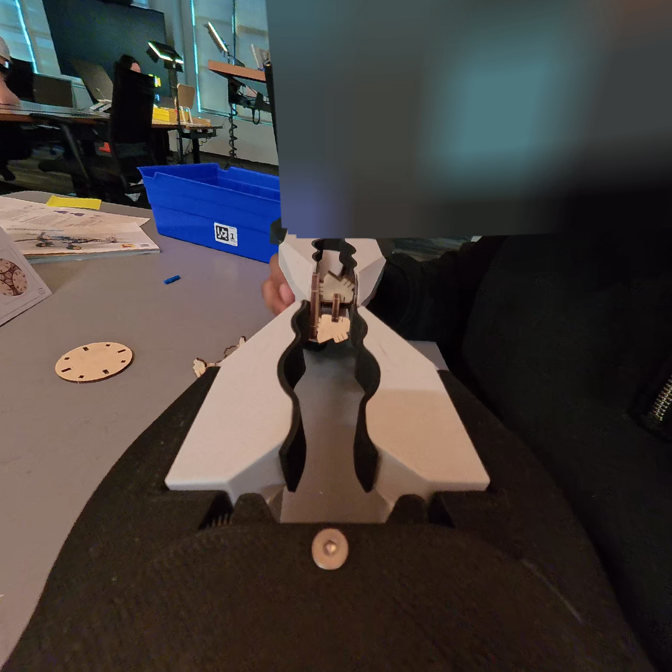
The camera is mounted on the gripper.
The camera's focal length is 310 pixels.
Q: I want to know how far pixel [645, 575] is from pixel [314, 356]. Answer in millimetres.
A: It's about 262mm.
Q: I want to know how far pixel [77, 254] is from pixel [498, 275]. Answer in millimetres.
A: It's about 512mm.
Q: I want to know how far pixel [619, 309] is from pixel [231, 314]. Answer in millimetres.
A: It's about 345mm.
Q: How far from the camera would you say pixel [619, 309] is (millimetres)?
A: Roughly 187mm from the viewpoint.
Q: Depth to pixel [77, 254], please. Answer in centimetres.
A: Maybe 41.0cm.
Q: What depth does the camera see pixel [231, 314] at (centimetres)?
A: It's about 36.6cm away.
